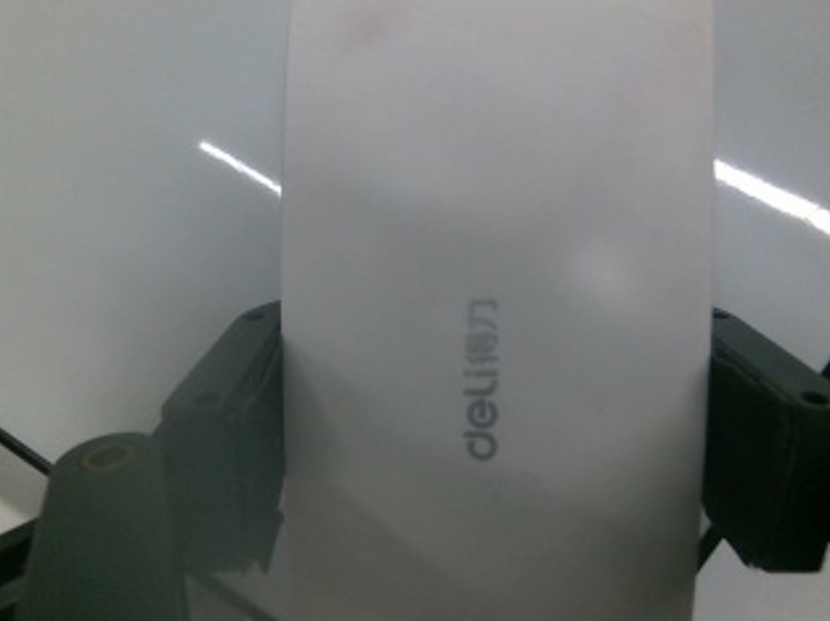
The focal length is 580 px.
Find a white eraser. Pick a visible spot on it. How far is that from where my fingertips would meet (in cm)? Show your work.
Where the fingertips would meet: pixel (471, 346), depth ≈ 11.2 cm
White eraser: pixel (499, 176), depth ≈ 8.3 cm
Forward = object depth − fingertip depth = 8.3 − 11.2 = -2.9 cm
Right of the fingertips ≈ 0.2 cm
Down from the fingertips ≈ -2.7 cm
Distance = √(forward² + right² + down²) = √((-2.9)² + 0.2² + (-2.7)²) = 4.0 cm
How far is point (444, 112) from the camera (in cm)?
8.4
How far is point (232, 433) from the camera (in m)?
0.07
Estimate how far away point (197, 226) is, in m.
0.12
